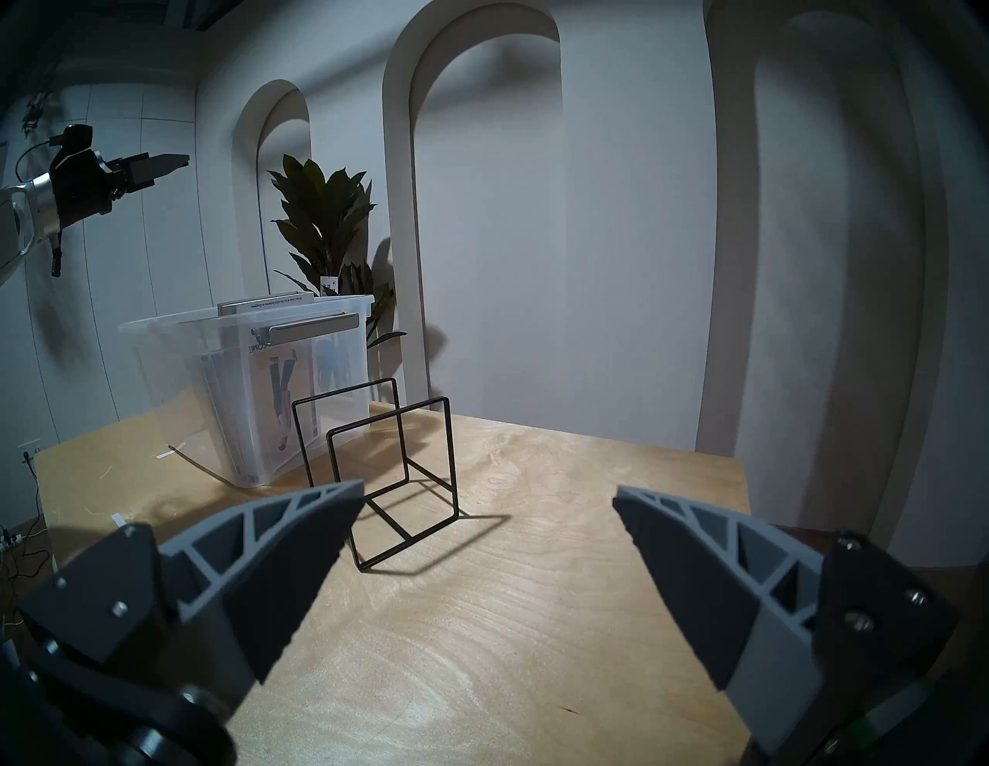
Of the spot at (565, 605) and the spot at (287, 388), the spot at (565, 605) is lower.
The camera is 25.6 centimetres above the work surface.
